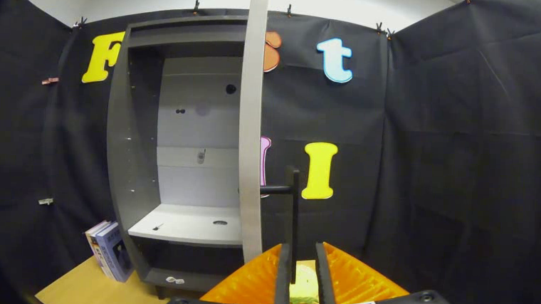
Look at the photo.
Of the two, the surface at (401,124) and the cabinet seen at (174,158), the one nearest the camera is the cabinet seen at (174,158).
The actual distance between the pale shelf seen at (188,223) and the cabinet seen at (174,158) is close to 27.0 centimetres.
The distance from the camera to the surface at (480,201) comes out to 50.8 centimetres.
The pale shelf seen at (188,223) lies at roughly 60.2 centimetres from the camera.
